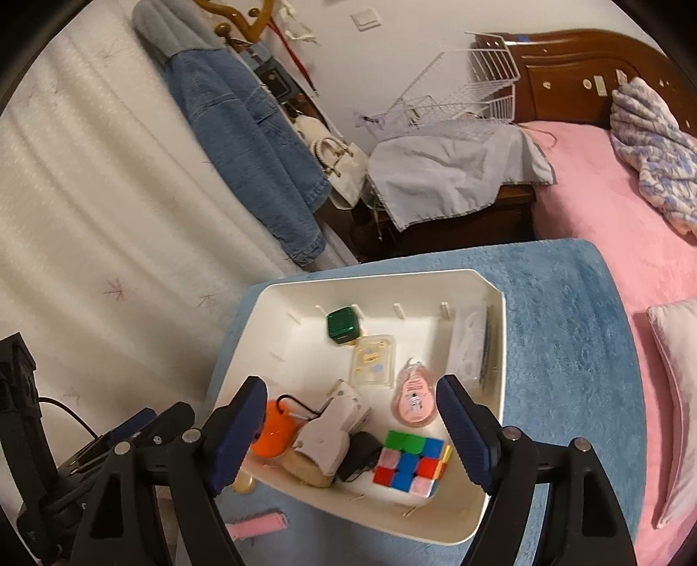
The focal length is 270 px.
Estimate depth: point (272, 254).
Point (272, 254) is at a depth of 24.0in.
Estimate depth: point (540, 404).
Point (540, 404) is at a depth of 8.4in.
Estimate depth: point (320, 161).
Point (320, 161) is at a depth of 27.5in.
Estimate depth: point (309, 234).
Point (309, 234) is at a depth of 26.7in.
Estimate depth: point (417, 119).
Point (417, 119) is at a depth of 33.8in.
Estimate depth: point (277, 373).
Point (277, 373) is at a depth of 14.9in.
